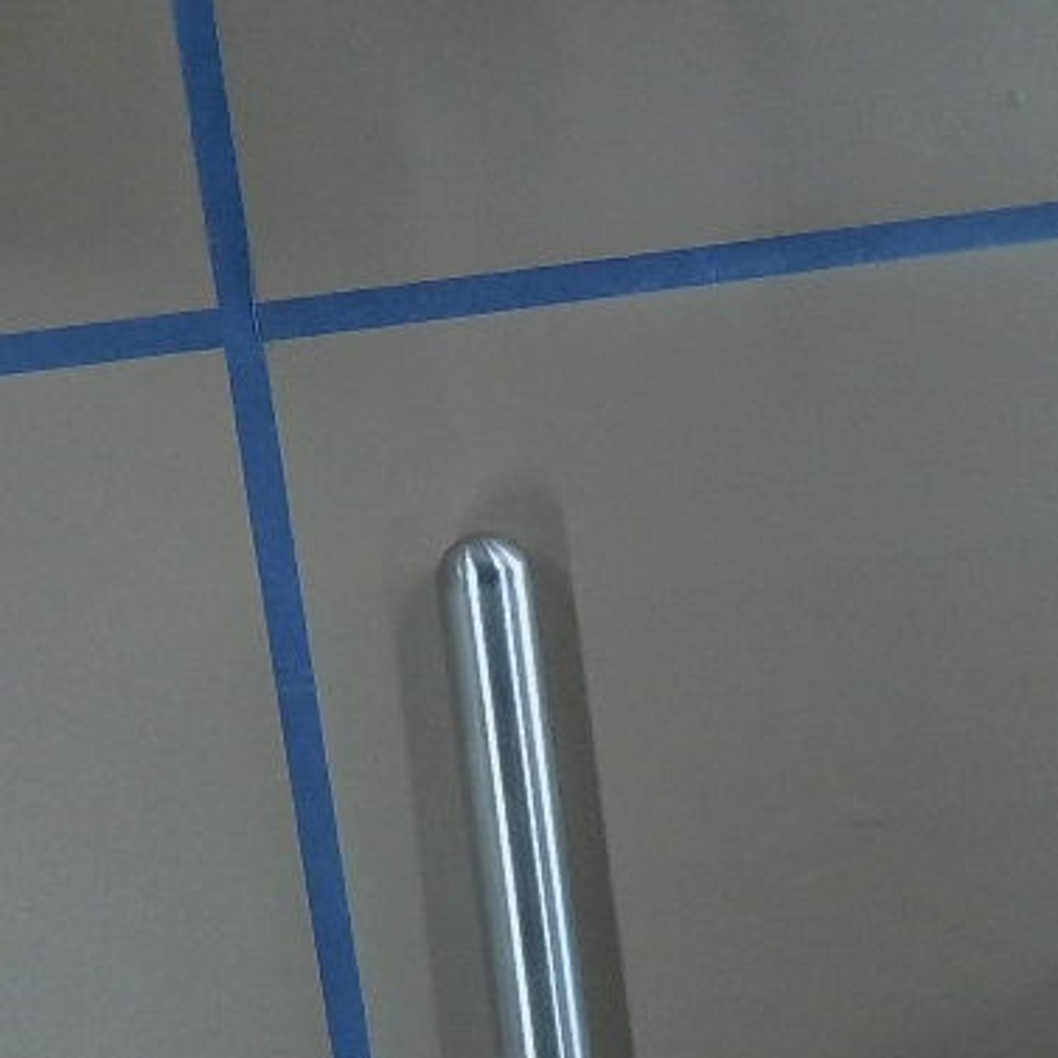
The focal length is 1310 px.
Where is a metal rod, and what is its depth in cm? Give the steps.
Pixel: (489, 615)
Edges: (482, 882), (566, 871)
Size in pixels = √((566 - 482)² + (882 - 871)²) = 85 px
Physical size ≈ 2.2 cm
Depth = focal length · physical size / size in pixels = 1310 · 2.2 / 85 = 33.9 cm
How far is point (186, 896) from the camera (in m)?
0.332
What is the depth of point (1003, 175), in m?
0.339
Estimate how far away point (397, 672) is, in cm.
33.4
